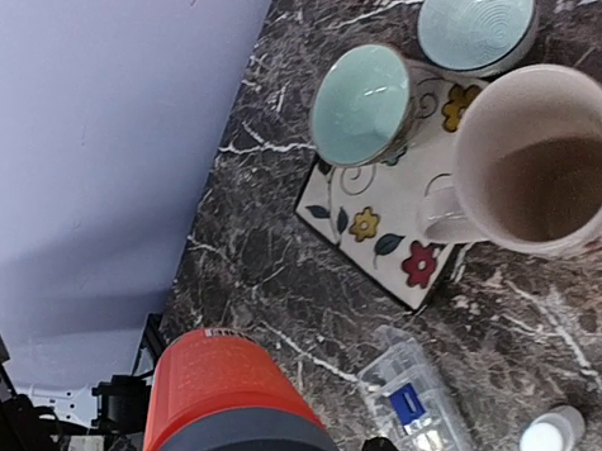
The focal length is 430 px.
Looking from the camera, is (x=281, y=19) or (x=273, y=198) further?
(x=281, y=19)

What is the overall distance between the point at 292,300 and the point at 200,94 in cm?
40.4

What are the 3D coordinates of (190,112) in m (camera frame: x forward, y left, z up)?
(0.705, 0.184, 0.194)

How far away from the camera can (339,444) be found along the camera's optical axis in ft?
1.323

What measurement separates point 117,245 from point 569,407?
691 millimetres

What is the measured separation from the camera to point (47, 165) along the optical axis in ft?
1.959

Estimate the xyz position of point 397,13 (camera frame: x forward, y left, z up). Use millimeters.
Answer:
(449, -114, 240)

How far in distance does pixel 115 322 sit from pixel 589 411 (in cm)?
75.5

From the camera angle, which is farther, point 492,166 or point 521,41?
point 521,41

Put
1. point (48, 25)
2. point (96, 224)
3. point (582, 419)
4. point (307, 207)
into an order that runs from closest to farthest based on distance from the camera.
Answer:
1. point (582, 419)
2. point (307, 207)
3. point (48, 25)
4. point (96, 224)

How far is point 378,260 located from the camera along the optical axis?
1.315 ft

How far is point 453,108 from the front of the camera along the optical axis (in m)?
0.369

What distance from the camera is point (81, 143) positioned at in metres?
0.619

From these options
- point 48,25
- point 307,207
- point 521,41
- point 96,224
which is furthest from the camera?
point 96,224

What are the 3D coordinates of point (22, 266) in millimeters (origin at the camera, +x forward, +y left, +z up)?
(618, 463, -66)

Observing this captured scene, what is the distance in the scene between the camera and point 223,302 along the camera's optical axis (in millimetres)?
611

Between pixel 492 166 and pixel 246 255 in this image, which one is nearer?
pixel 492 166

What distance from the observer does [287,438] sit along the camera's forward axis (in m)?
0.080

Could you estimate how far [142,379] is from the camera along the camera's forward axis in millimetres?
577

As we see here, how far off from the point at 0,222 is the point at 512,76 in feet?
2.302

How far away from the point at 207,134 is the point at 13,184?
0.340 meters

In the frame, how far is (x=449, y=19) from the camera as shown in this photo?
1.137 ft

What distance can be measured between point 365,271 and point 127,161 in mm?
460
